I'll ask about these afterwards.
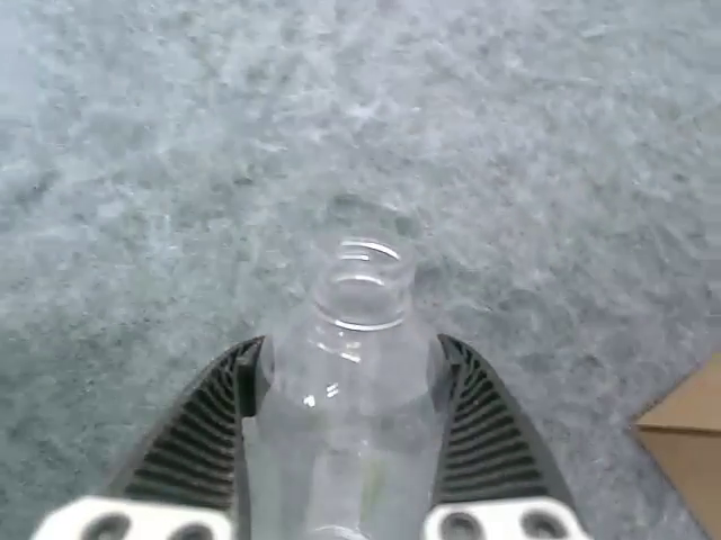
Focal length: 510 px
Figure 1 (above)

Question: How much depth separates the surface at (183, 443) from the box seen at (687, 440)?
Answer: 9.2 cm

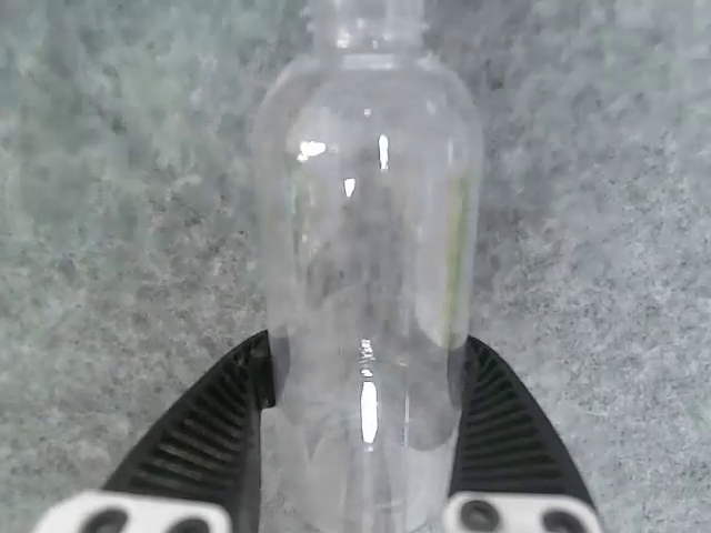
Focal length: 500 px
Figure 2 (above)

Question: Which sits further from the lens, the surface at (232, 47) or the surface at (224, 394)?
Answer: the surface at (232, 47)

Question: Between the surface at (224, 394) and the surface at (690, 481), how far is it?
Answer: 15.5 cm

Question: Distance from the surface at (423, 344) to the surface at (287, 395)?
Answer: 3.9 cm

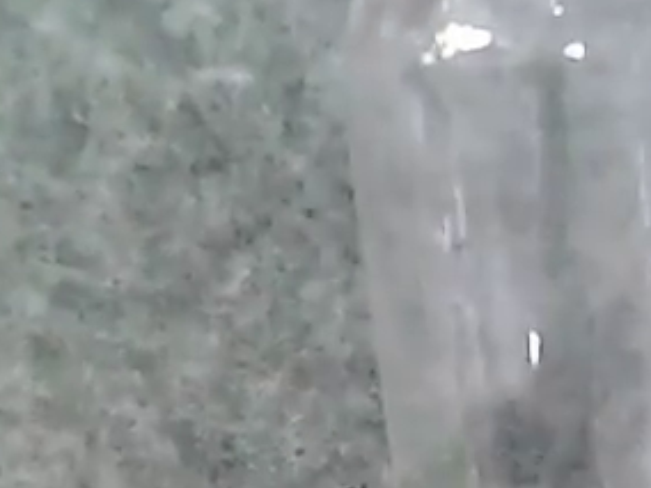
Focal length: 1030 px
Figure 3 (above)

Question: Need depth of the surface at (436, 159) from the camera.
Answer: 11.9 cm

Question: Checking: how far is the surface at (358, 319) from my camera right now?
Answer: 13.2 cm

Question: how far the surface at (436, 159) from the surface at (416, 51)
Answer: 1.4 cm

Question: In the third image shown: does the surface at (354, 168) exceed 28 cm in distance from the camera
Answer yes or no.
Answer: no

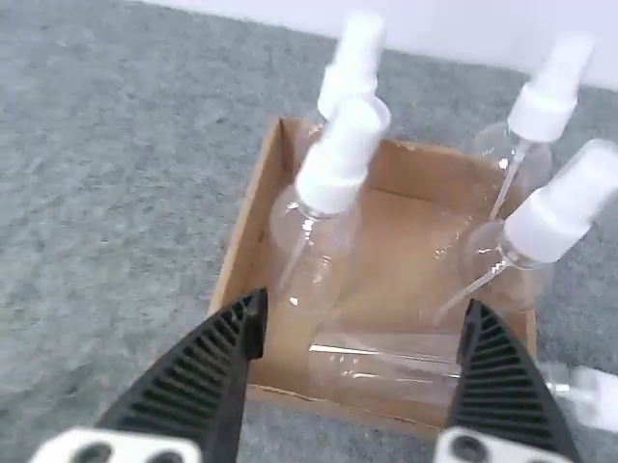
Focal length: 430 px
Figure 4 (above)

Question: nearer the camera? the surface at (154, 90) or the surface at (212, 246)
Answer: the surface at (212, 246)

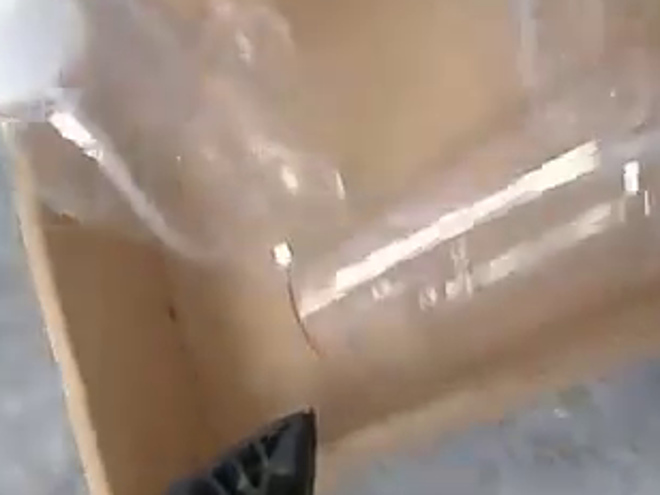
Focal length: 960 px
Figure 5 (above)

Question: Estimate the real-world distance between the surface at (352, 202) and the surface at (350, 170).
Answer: 0.9 cm

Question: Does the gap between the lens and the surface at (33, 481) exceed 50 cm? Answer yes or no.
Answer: no

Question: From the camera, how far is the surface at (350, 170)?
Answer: 26.9 cm

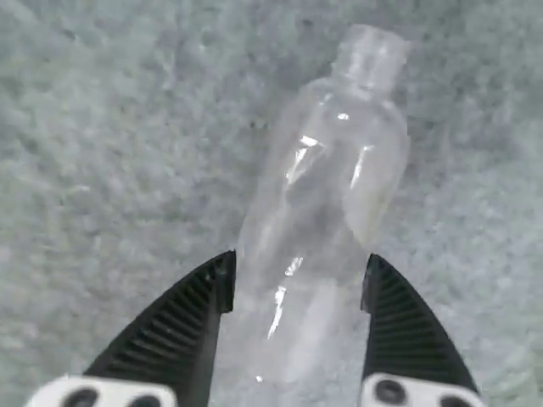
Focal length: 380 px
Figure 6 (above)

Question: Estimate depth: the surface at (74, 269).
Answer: 15.5 cm

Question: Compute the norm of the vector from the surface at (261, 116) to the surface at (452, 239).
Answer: 9.2 cm

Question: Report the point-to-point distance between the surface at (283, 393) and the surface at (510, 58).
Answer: 16.7 cm

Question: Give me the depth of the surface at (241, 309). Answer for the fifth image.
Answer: 26.9 cm

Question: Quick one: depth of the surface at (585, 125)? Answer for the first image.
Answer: 25.1 cm

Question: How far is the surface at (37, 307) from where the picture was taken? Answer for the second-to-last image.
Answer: 30.4 cm

